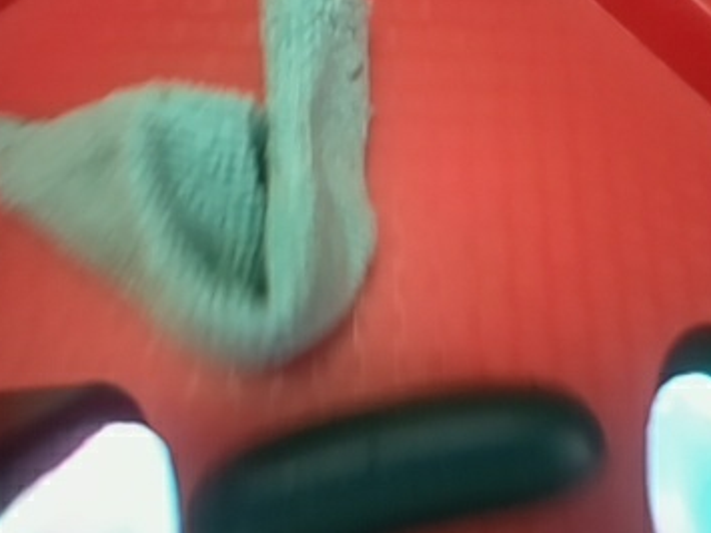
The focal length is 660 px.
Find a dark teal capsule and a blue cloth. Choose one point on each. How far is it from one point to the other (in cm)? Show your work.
Dark teal capsule: pixel (395, 473), depth ≈ 10.9 cm
Blue cloth: pixel (241, 203), depth ≈ 10.2 cm
Difference across the image ≈ 5.1 cm
Depth difference = 10.9 - 10.2 = 0.7 cm
Straight-line distance = √(difference across the image² + depth difference²) = √(5.1² + 0.7²) = 5.1 cm
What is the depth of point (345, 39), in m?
0.127
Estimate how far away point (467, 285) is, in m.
0.143
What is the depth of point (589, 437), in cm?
11.5
